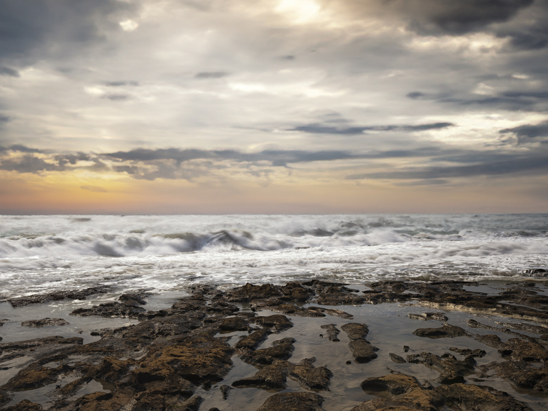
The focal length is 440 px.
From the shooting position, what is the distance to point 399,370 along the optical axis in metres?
5.31

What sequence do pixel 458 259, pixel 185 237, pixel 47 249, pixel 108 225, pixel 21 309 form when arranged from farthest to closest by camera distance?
pixel 108 225 > pixel 185 237 > pixel 47 249 > pixel 458 259 > pixel 21 309

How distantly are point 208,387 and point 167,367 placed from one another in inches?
25.2

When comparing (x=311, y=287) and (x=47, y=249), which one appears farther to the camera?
(x=47, y=249)

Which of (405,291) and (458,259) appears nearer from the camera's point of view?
(405,291)

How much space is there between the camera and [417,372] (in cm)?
521

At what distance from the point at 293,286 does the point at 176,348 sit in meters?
5.45

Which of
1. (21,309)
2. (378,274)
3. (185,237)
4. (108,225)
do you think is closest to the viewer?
(21,309)

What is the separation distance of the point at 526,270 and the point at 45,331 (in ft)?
45.3

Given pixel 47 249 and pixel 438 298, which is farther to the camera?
pixel 47 249

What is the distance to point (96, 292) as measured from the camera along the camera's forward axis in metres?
11.2

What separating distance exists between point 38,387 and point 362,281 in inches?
358

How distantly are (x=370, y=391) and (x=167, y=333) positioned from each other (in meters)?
3.82

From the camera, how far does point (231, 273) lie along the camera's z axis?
49.5 feet

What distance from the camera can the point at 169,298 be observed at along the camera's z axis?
10.6m

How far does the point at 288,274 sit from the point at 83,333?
26.5 ft

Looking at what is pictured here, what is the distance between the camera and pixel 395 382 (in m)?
4.80

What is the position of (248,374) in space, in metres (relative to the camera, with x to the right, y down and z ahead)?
(-0.30, 2.11, 5.43)

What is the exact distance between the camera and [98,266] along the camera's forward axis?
1731 centimetres

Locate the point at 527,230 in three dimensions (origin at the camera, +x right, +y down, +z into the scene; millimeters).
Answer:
(27074, 2872, 45754)

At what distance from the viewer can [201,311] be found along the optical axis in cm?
908

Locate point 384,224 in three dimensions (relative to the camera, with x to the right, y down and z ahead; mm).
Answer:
(12280, 2339, 48152)

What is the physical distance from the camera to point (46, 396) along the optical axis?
488 cm
